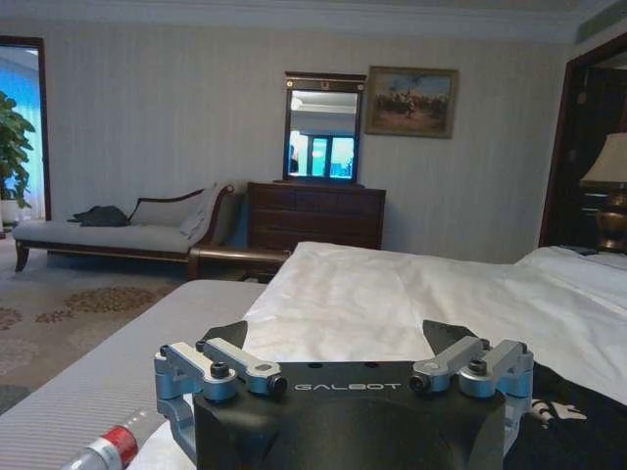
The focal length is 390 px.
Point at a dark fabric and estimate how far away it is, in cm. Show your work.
Position in the image: (108, 215)
Edge pixels: (73, 216), (125, 216)
Span in pixels = 125 − 73 = 52 px
Actual span ≈ 48.3 cm
Distance = focal length × actual span ÷ span in pixels = 390 × 48.3 ÷ 52 = 362.2 cm
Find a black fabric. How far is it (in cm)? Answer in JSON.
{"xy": [554, 440], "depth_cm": 44.4}
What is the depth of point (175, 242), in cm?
313.2
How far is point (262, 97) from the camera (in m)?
3.588
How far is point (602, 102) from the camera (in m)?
3.119
